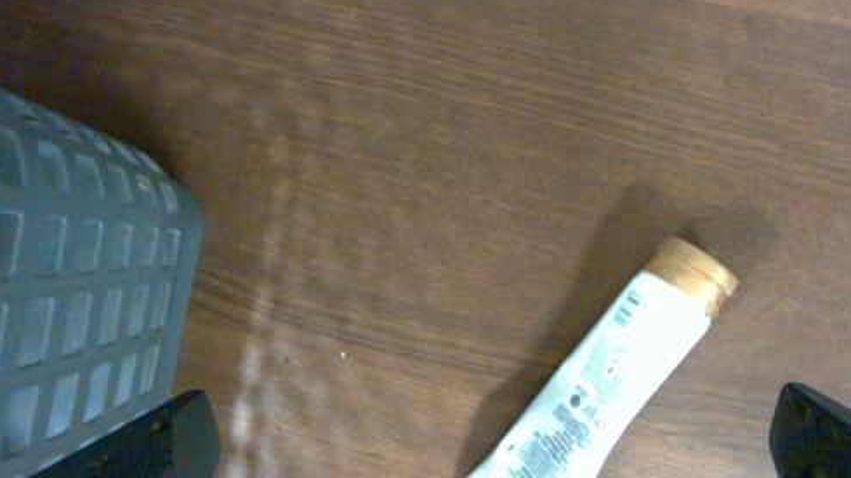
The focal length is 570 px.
left or right of the gripper, the grey perforated basket seen at 70,221? -> left
remaining TCP advance to the grey perforated basket seen at 70,221? -> 14.0 centimeters
